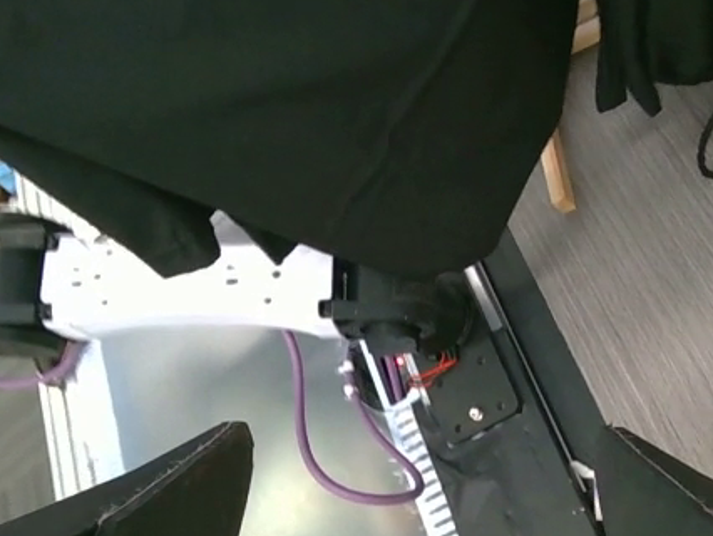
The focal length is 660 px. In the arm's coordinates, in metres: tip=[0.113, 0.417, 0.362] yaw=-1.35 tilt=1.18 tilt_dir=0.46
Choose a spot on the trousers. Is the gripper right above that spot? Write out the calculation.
Trousers: pixel (280, 74)
Spot straight below the gripper: (679, 495)
Error right in the image ≈ -0.087 m
Error up in the image ≈ 0.154 m
Image right, in the arm's axes = (cos(yaw), sin(yaw)) = (cos(-1.35), sin(-1.35)) = (0.219, -0.976)
Image up, in the arm's axes = (-sin(yaw), cos(yaw)) = (0.976, 0.219)
Move = error right × image right + error up × image up = -0.087 × (0.219, -0.976) + 0.154 × (0.976, 0.219) = (0.131, 0.119) m
Goal = tip + move = (0.113, 0.417) + (0.131, 0.119) = (0.244, 0.536) m
Distance to move = √(0.131² + 0.119²) = 0.177 m
Lined up (within 0.02 m)? 0.177 ≥ 0.02, so no
